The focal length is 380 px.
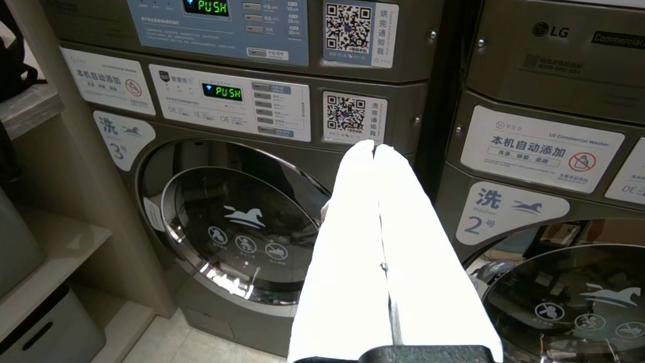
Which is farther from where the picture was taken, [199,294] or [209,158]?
[199,294]

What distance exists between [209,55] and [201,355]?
105.5 centimetres

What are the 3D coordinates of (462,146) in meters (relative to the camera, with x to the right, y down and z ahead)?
(0.219, -0.054, 0.590)

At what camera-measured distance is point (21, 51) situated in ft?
2.514

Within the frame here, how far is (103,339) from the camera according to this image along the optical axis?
126.9 cm

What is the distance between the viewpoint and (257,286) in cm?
101.6

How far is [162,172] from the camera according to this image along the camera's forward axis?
2.736ft

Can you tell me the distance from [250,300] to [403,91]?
71.7 centimetres

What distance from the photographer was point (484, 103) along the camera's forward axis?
1.731ft

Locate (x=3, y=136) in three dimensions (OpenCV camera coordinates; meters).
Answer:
(-0.566, -0.080, 0.694)

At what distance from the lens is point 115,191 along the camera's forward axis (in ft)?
3.152

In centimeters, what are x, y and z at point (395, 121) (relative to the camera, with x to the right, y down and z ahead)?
(11.6, -9.5, 60.0)

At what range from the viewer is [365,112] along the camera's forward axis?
59.8cm

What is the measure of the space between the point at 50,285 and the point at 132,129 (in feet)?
1.792

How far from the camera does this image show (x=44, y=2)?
0.629m

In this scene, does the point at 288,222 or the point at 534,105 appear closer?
the point at 534,105

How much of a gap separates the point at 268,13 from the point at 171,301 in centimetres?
111.2

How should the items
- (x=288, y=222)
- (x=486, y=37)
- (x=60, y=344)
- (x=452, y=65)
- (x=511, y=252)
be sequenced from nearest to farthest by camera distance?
(x=486, y=37) → (x=452, y=65) → (x=511, y=252) → (x=288, y=222) → (x=60, y=344)

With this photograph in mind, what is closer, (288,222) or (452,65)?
(452,65)

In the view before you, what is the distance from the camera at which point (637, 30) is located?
1.323 feet

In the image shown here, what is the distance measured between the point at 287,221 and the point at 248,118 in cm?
25.3

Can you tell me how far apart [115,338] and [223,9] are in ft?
3.966

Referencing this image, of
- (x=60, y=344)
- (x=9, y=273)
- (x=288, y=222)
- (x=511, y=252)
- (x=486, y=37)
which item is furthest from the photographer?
(x=60, y=344)
